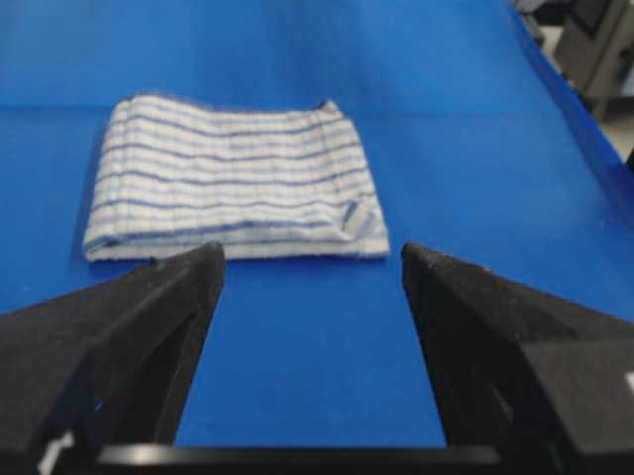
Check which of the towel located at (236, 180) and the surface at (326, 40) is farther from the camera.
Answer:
the surface at (326, 40)
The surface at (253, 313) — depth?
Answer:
~363 mm
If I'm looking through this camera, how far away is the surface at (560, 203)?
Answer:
~454 mm
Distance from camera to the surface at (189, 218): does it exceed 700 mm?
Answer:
nope
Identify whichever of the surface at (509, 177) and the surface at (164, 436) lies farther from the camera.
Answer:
the surface at (509, 177)
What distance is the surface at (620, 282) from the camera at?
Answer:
~405 mm
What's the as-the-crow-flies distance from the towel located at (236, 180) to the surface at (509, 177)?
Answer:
~204 mm
